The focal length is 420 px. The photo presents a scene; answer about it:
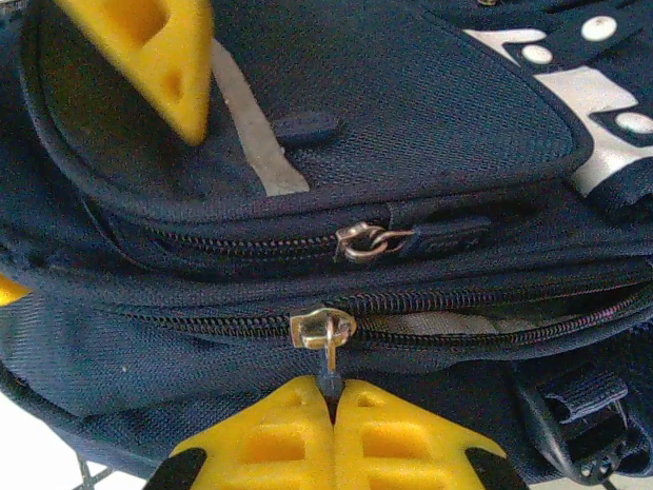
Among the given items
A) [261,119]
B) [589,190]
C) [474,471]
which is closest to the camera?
[474,471]

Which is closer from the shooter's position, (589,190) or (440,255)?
(440,255)

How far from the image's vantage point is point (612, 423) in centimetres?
13.7

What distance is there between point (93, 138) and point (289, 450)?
8.1cm

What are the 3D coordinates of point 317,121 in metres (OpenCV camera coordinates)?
(-0.002, -0.033, 0.113)

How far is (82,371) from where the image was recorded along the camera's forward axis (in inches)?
3.84

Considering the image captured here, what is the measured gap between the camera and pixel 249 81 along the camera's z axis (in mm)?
123

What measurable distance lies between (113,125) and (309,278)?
0.201ft

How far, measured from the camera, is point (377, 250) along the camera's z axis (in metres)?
0.09

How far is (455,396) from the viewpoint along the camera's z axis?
0.12 metres

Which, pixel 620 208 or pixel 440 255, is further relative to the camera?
pixel 620 208

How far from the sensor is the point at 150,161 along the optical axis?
0.321 feet

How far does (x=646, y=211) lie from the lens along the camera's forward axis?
0.13 m

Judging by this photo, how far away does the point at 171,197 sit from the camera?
9.1cm

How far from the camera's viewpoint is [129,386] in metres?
0.10

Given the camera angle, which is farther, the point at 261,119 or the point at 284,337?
the point at 261,119

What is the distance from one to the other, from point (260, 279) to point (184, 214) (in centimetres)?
2.1

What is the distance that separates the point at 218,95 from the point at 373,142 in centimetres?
4.6

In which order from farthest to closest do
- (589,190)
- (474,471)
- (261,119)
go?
(589,190), (261,119), (474,471)

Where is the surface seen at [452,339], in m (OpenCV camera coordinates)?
(0.031, 0.023, 0.101)

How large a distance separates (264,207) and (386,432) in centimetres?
4.8

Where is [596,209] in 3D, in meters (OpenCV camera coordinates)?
(0.087, -0.011, 0.133)

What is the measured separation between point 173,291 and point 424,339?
0.06 metres
